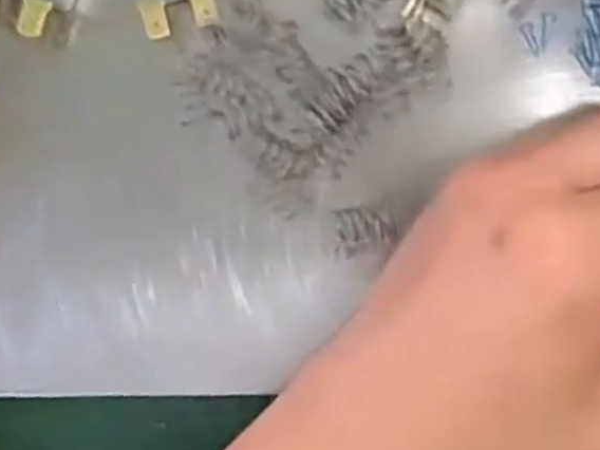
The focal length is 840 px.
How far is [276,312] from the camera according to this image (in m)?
0.266

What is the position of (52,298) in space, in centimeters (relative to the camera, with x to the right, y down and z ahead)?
(-7.5, 2.4, 27.7)

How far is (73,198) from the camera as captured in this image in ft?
0.912

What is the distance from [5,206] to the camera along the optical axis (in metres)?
0.282

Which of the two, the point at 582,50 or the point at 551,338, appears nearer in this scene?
the point at 551,338

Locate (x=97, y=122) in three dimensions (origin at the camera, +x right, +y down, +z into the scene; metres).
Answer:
(-0.059, -0.030, 0.276)

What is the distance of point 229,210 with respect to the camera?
267mm

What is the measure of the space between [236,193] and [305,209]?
2.2cm

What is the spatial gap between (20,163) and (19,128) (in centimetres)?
1.1

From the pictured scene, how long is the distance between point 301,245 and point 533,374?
0.093m

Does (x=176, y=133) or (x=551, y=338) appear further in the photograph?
(x=176, y=133)

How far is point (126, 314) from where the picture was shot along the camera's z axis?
0.898ft

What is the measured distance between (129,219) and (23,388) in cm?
6.4

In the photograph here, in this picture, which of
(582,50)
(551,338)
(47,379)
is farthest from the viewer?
(47,379)

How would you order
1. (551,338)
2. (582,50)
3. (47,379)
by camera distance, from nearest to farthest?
(551,338) → (582,50) → (47,379)

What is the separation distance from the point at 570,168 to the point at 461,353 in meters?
0.051

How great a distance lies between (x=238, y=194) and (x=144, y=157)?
3.1 cm

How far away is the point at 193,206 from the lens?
0.269m

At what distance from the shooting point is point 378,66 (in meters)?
0.259

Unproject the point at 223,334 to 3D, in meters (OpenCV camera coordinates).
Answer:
(-0.023, 0.035, 0.269)

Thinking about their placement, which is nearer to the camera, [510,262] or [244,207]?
[510,262]

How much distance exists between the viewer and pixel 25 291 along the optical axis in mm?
278

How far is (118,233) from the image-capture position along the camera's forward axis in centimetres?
27.5
